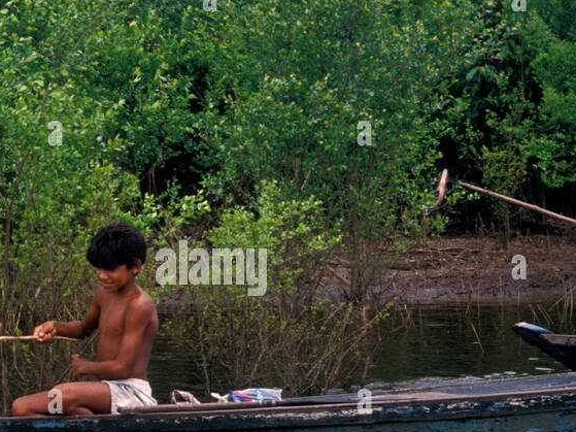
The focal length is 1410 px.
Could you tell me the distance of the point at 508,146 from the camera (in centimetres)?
2789

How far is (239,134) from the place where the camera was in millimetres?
18380

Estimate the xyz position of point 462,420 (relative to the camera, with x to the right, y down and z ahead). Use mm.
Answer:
(1413, 1655, 11458)

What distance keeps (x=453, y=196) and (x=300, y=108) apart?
31.7 ft

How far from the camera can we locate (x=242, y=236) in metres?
13.8

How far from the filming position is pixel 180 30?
2589 cm

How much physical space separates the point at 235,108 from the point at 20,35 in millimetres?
3185

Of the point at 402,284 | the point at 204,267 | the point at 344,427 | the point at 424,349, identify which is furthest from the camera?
the point at 402,284

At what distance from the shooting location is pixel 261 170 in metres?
18.8

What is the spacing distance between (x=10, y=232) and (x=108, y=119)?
60.6 inches

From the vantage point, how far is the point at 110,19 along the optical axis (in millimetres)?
19811

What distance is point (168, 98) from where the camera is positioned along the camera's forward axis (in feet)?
64.0

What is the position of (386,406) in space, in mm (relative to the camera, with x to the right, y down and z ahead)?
(792, 1525, 11277)

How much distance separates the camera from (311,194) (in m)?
19.3

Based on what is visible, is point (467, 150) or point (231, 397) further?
point (467, 150)

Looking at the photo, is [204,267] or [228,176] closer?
[204,267]

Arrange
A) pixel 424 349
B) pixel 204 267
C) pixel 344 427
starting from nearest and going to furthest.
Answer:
pixel 344 427 < pixel 204 267 < pixel 424 349

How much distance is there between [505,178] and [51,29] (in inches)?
513

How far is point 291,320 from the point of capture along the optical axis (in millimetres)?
14523

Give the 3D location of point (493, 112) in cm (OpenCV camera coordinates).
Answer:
(411, -206, 2889)

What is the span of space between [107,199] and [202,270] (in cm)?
123

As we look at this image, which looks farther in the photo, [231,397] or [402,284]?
[402,284]

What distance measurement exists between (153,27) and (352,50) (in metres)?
3.19
